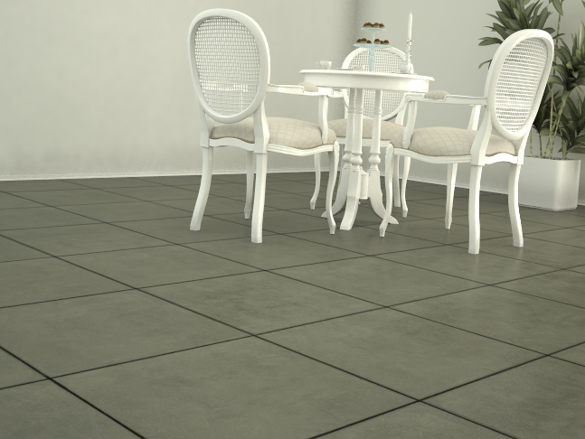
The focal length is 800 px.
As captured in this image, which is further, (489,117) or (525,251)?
(525,251)

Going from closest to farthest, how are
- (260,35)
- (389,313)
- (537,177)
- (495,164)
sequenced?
(389,313), (260,35), (537,177), (495,164)

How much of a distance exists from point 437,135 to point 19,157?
304 cm

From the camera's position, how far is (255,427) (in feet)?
5.50

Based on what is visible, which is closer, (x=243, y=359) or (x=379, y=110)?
(x=243, y=359)

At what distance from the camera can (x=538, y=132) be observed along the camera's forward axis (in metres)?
5.82

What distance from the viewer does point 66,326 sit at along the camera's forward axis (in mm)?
2274

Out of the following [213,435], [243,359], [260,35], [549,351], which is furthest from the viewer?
[260,35]

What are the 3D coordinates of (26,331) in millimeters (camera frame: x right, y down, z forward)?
(-722, 304, 2203)

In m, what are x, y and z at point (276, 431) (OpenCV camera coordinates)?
(-0.03, 0.43, 1.67)

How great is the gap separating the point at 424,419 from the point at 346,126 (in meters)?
2.83

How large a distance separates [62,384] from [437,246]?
7.87 ft

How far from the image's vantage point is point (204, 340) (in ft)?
7.28

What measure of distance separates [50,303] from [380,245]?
1780mm

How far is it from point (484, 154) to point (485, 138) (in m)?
0.08

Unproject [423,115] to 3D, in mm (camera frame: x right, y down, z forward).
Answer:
(1162, -925, 7021)

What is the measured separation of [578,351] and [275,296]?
3.21 ft

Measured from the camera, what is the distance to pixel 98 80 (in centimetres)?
578

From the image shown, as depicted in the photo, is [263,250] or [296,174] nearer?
[263,250]

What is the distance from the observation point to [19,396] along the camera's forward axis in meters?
1.76

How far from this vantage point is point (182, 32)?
6.20m

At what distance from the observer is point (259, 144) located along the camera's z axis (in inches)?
144

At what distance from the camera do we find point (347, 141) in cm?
443
